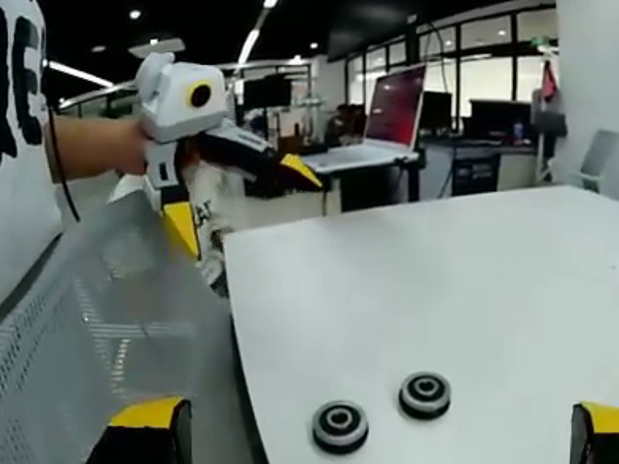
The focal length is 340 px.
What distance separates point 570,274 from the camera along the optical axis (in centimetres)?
39.6

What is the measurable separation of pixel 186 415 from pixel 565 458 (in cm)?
25.9

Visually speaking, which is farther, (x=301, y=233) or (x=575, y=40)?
(x=575, y=40)

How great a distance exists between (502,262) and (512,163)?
6.596 ft

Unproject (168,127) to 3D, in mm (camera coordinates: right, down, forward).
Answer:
(-131, -92, 274)

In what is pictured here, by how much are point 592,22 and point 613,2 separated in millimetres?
256

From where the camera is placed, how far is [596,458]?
0.047m

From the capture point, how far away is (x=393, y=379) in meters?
0.278

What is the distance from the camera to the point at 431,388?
0.779ft

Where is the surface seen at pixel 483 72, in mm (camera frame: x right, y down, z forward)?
(1872, -1854, 3102)

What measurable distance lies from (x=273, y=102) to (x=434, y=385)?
3.518 metres

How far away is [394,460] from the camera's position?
0.199 metres

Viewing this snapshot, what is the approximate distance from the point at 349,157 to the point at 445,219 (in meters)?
0.302

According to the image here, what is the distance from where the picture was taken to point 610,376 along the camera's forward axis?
0.675ft

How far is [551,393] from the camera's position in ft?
0.709

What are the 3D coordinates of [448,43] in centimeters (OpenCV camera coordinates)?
(163.7, -243.1, 349.7)

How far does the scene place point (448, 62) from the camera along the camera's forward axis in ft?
11.785

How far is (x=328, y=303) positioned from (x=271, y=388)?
0.152 metres

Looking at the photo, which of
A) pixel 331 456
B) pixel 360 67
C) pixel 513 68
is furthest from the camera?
pixel 360 67

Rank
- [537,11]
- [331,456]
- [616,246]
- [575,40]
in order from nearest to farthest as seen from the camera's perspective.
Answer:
[331,456]
[616,246]
[575,40]
[537,11]

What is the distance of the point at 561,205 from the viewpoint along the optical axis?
726mm

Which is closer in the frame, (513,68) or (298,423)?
(298,423)

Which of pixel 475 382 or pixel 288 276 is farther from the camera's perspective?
pixel 288 276
